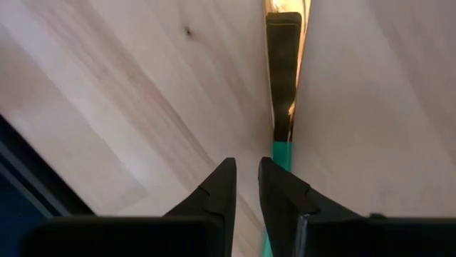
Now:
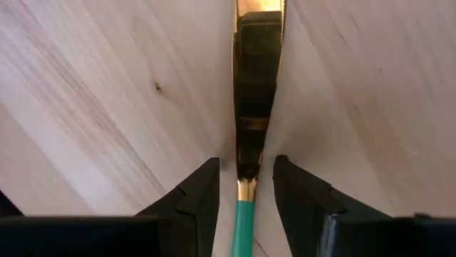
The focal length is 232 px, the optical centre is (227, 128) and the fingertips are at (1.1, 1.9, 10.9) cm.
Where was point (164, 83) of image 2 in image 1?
[195, 27]
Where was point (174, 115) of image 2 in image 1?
[205, 59]
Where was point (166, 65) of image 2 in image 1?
[197, 8]
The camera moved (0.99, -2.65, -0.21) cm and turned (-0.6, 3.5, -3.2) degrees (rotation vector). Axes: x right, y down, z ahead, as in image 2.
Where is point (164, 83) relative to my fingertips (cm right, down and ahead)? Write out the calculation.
In image 1: (195, 27)
Lens distortion: small
Without the rotation = (195, 27) rotated by (0.6, -3.5, 3.2) degrees = (186, 21)
Parallax in y = 21 - 83 = -62 px
Pixels from centre = 21 - 128 = -107 px
Depth = (focal length * move down - pixels from centre * move ahead) / parallax = (232 * (-2.65) - (-107) * (-0.21)) / (-62) = (-614.8 - 22.47) / (-62) = -637.27 / (-62) = 10.3 cm
Right of the camera = (x - centre x) * depth / focal length = (164 - 227) * 10.3 / 232 = -2.8 cm
Down from the camera = (y - centre y) * depth / focal length = (83 - 128) * 10.3 / 232 = -2.0 cm
Offset = (right, down, depth) - fingertips = (-2.8, -2.0, 10.3) - (1.1, 1.9, 10.9) = (-3.9, -3.9, -0.6) cm
If I closed now, would that point be between the fingertips? no
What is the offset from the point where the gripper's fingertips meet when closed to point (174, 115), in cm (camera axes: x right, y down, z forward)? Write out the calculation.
In image 1: (205, 59)
Lens distortion: small
Without the rotation = (205, 59) rotated by (0.6, -3.5, 3.2) degrees = (195, 54)
Parallax in y = 54 - 115 = -61 px
Pixels from centre = 54 - 128 = -74 px
Depth = (focal length * move down - pixels from centre * move ahead) / parallax = (232 * (-2.65) - (-74) * (-0.21)) / (-61) = (-614.8 - 15.54) / (-61) = -630.34 / (-61) = 10.3 cm
Right of the camera = (x - centre x) * depth / focal length = (174 - 227) * 10.3 / 232 = -2.4 cm
Down from the camera = (y - centre y) * depth / focal length = (115 - 128) * 10.3 / 232 = -0.6 cm
Offset = (right, down, depth) - fingertips = (-2.4, -0.6, 10.3) - (1.1, 1.9, 10.9) = (-3.5, -2.5, -0.6) cm
If I closed now, would that point be between the fingertips? no
